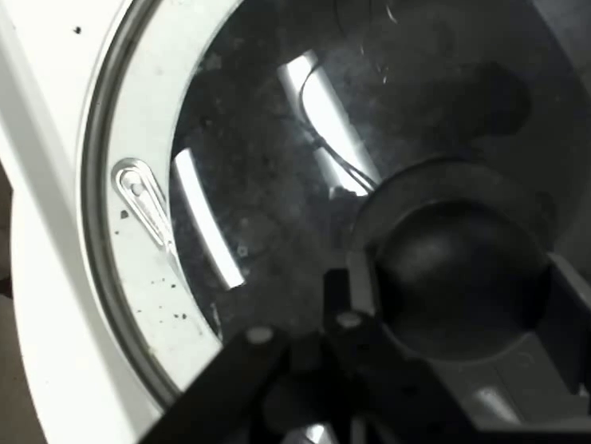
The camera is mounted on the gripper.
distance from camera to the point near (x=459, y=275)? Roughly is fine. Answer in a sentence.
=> I'd estimate 15 centimetres.
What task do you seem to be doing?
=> I seem to be reaching into a round basin, perhaps to pick up or wash something, though the exact task isn't clear.
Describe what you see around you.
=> I'm looking down at what seems to be a round metal basin with a shiny, dark interior, set in a white surface. A silvery utensil handle with a hole in its end rests against the pale inner wall, and small dark specks are scattered nearby. Black parts, probably of my gripper, and a dark rounded shape fill the lower part of the view.
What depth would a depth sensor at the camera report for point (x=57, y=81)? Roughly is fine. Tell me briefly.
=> 39 centimetres from the camera.
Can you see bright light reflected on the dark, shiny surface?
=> Yes, in bright streaks.
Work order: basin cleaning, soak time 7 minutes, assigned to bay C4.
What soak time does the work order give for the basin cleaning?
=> The work order gives a soak time of 7 minutes.
